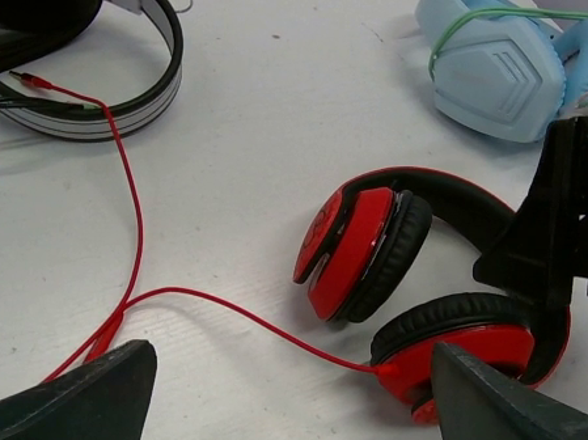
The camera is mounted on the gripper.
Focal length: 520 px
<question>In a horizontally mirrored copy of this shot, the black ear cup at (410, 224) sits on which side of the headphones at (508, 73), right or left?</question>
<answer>right</answer>
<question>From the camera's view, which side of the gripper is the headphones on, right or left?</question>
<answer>right</answer>
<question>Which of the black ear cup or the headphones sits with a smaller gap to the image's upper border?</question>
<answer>the headphones</answer>
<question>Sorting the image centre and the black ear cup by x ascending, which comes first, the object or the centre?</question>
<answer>the centre</answer>
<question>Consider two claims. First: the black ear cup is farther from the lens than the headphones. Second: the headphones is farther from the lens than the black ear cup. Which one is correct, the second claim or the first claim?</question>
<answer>the second claim</answer>
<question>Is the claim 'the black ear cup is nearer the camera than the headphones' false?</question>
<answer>no</answer>
